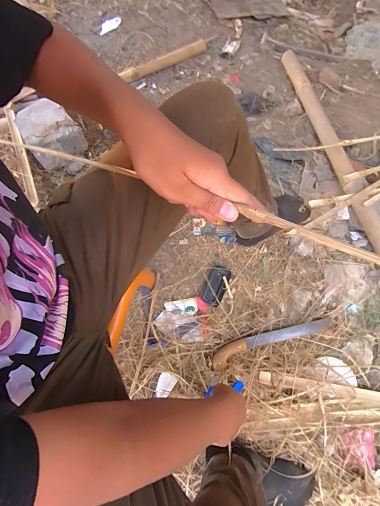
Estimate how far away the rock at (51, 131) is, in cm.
84.8
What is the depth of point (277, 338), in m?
0.679
